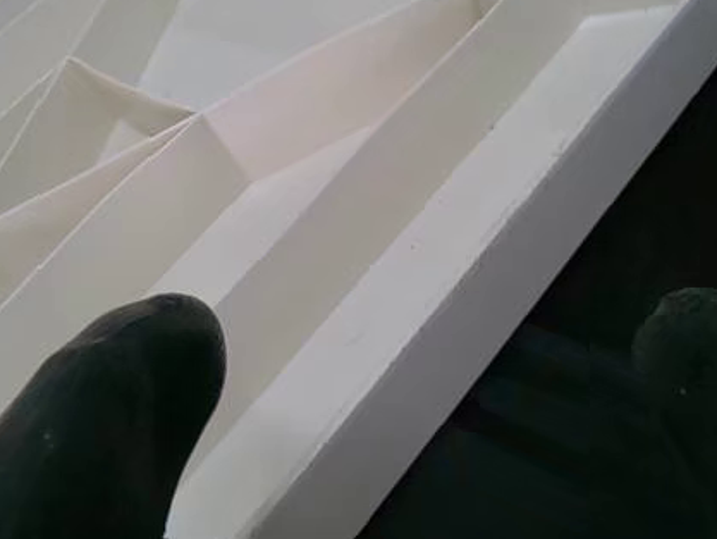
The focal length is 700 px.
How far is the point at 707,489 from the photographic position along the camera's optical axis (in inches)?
3.38

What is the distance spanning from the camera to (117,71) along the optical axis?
0.930 ft

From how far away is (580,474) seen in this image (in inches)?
5.12

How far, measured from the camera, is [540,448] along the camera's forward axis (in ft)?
0.451

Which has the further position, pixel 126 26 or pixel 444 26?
pixel 126 26

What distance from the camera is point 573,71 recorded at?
0.592 feet

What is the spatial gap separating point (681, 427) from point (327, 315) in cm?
8.9

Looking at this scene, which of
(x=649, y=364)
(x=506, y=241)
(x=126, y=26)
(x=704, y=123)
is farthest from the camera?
(x=126, y=26)

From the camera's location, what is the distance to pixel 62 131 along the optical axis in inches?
10.03

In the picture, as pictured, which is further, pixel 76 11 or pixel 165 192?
pixel 76 11

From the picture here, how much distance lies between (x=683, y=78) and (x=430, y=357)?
0.090 meters

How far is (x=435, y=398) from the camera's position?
0.440ft

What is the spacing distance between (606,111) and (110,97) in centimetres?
18.9

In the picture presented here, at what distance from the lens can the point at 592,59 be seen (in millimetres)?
181

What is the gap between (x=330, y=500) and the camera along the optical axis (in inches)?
4.75

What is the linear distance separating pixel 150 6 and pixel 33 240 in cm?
13.9

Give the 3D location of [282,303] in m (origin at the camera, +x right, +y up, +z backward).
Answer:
(-0.016, -0.008, -0.155)

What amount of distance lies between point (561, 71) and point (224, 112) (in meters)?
0.096

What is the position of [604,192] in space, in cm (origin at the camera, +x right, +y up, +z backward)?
(5.3, 1.7, -15.2)

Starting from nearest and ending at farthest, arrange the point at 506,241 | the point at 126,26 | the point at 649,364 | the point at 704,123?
the point at 649,364, the point at 506,241, the point at 704,123, the point at 126,26

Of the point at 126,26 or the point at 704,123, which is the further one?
the point at 126,26

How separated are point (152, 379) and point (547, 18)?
0.148 metres

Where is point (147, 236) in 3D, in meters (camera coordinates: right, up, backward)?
(-0.059, 0.009, -0.198)
